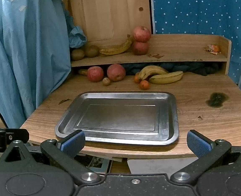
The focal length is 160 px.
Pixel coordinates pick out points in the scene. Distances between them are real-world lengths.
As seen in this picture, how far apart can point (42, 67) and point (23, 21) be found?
0.186 meters

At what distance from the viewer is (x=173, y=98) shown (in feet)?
1.405

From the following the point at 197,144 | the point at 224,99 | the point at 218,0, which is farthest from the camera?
the point at 218,0

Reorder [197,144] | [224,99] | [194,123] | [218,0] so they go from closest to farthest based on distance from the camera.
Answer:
1. [197,144]
2. [194,123]
3. [224,99]
4. [218,0]

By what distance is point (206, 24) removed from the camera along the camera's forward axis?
1.773 ft

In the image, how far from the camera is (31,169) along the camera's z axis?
57 millimetres

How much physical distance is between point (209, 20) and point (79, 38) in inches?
22.28

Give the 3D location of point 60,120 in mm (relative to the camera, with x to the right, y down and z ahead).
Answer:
(-168, 63, 417)

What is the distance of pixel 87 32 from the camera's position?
0.679m

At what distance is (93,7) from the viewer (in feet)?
2.005

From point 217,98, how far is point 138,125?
25.9 cm

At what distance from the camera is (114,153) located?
0.323 m

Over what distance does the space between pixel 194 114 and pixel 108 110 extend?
0.238 metres

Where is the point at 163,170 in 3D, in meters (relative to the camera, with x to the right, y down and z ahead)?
(0.093, 0.164, 0.319)

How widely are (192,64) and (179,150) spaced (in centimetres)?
38.2

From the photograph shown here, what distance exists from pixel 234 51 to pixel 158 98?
1.450 feet

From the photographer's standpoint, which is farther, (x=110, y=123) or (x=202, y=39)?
(x=202, y=39)

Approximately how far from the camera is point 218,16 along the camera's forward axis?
1.626 feet

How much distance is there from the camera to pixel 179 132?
13.24 inches

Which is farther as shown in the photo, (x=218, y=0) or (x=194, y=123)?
(x=218, y=0)

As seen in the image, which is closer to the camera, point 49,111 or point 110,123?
point 110,123

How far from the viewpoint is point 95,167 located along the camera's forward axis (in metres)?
0.436

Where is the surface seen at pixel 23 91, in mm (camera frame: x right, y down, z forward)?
(-342, -21, 480)
